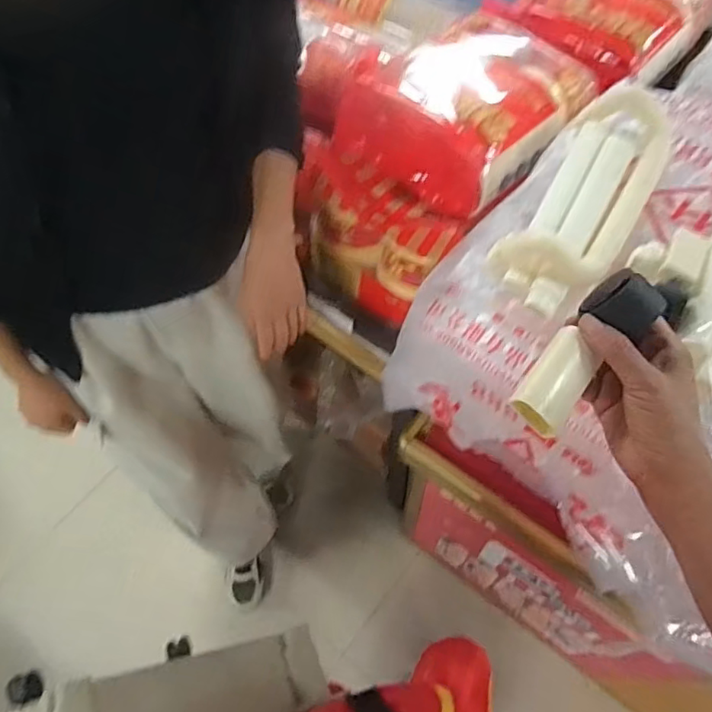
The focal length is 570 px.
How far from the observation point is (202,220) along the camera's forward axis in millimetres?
687

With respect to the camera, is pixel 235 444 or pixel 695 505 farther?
pixel 235 444

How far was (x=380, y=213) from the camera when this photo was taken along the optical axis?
0.770m

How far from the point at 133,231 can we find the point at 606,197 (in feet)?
1.741

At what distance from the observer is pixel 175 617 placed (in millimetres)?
1719

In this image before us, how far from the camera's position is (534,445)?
612 millimetres

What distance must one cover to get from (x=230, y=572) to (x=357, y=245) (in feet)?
3.223

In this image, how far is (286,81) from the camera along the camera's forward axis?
683 millimetres

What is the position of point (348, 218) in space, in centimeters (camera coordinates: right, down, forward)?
(-1.0, -18.7, 78.0)

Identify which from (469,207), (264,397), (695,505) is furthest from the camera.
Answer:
(264,397)

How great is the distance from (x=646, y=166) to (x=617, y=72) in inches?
8.50

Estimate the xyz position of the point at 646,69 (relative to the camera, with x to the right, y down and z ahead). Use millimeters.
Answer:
(398, -392, 781)

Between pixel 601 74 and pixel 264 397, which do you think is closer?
pixel 601 74

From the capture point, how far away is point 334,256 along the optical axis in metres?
0.852

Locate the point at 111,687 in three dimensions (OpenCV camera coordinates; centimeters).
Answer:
(-23.5, 31.9, 54.7)

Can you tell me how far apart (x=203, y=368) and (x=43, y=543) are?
114.3cm

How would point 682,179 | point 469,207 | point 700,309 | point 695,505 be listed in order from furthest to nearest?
1. point 469,207
2. point 682,179
3. point 700,309
4. point 695,505

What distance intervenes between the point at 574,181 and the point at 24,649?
186.0 cm

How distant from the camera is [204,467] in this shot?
1.128 m

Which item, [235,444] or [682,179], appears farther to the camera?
[235,444]

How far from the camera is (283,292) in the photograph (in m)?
0.703

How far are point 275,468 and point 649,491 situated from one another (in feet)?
4.089

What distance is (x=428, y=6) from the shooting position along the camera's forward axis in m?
1.094
